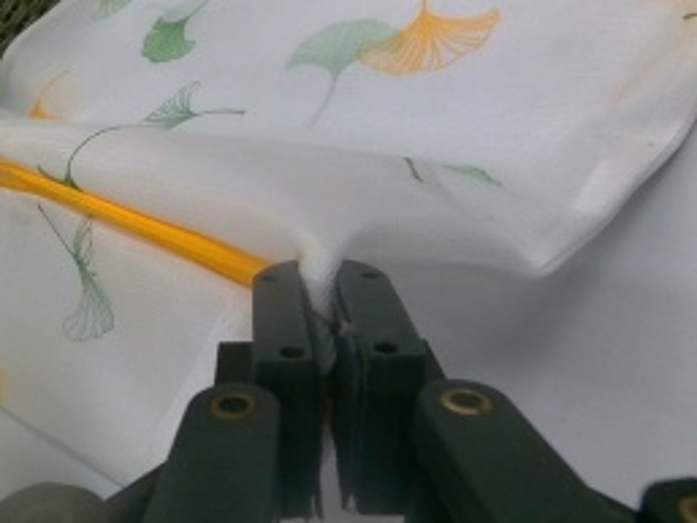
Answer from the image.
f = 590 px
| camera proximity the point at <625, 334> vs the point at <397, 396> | point at <397, 396> |
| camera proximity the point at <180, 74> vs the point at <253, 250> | point at <253, 250> |
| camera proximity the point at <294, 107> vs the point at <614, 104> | point at <614, 104> |
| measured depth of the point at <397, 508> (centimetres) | 8 |
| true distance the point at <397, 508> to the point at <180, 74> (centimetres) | 27 |
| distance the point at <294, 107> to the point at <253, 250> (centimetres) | 12 |
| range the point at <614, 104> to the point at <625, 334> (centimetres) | 8 |
